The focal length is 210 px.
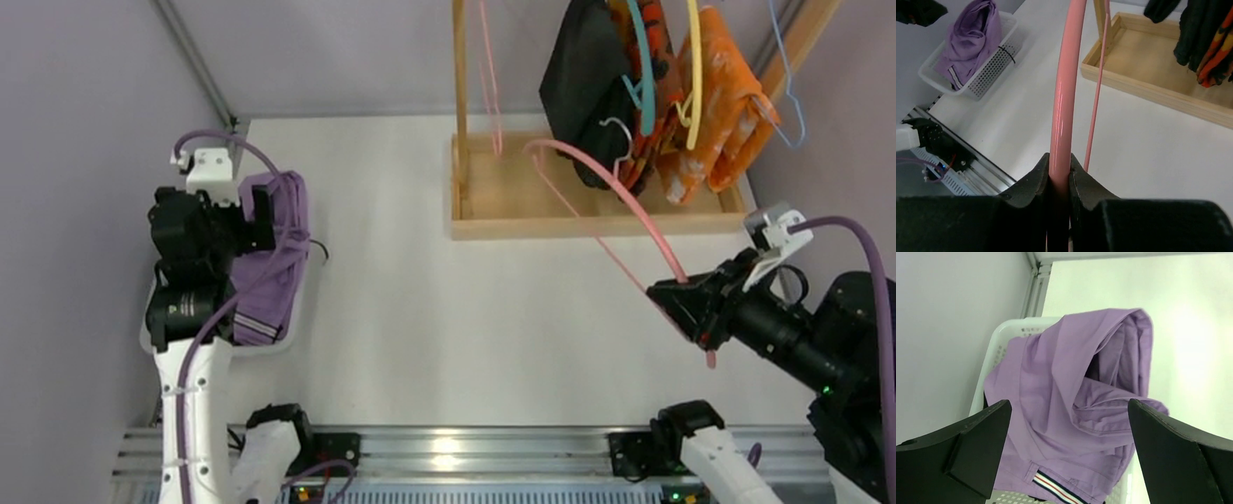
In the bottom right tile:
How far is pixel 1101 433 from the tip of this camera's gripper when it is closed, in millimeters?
95

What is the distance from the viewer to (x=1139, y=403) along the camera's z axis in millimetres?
130

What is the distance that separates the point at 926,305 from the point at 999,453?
283 mm

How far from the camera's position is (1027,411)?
0.276 meters

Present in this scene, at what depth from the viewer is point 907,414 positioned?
0.920 ft

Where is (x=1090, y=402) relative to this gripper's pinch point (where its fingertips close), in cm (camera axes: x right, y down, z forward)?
(2.7, 1.0, 9.8)

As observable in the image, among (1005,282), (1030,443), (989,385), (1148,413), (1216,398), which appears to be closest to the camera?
(1148,413)

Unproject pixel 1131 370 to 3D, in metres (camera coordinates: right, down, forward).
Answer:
(0.079, -0.009, 0.253)

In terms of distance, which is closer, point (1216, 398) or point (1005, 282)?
point (1216, 398)

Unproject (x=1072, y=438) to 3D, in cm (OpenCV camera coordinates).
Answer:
(0.7, 7.3, 25.1)

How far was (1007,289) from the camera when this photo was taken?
1.668ft

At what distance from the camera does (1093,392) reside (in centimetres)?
25.3

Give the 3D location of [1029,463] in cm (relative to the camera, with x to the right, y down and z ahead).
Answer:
(-5.6, 12.7, 30.3)

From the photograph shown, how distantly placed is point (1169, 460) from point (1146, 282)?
51.2 centimetres

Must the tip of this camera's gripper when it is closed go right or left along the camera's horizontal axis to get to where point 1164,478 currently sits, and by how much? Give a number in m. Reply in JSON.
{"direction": "right", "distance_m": 0.043}

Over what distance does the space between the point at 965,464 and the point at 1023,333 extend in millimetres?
353

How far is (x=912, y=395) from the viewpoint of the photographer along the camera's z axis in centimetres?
28.4

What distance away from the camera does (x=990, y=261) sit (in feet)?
1.434

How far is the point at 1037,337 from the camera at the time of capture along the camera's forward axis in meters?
0.345

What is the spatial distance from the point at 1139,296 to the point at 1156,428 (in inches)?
18.26

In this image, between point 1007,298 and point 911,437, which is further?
point 1007,298

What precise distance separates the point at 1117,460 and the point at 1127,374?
11.7cm

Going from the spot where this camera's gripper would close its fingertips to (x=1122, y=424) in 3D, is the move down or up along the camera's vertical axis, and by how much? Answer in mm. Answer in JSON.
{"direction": "down", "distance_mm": 32}

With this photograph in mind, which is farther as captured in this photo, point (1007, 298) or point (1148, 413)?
point (1007, 298)

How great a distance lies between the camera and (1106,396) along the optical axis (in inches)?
9.62

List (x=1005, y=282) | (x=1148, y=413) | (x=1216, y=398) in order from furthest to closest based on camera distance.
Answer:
(x=1005, y=282) → (x=1216, y=398) → (x=1148, y=413)

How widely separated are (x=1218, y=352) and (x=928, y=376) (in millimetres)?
527
